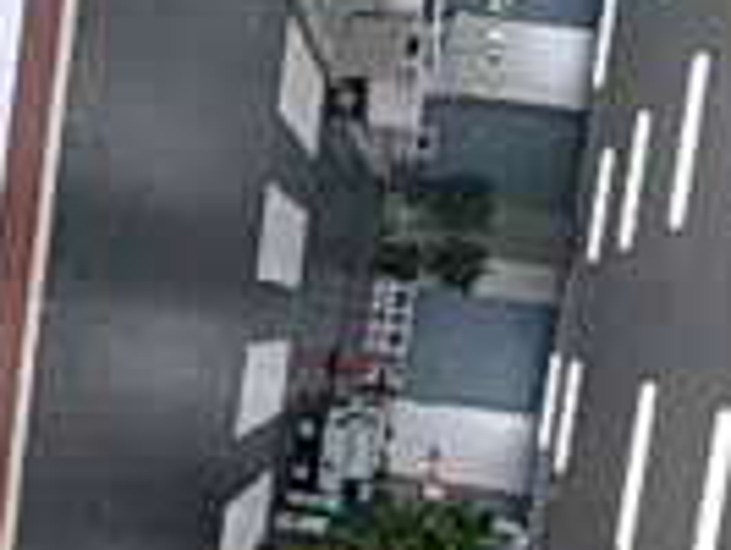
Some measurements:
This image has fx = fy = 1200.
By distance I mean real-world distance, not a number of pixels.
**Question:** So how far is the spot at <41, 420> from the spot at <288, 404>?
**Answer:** 550 cm.

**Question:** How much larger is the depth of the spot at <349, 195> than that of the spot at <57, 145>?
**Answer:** 776 cm.

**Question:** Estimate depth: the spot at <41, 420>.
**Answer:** 348 cm.

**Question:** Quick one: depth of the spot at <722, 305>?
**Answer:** 723 cm.

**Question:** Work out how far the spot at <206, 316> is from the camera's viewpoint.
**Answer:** 558 cm.

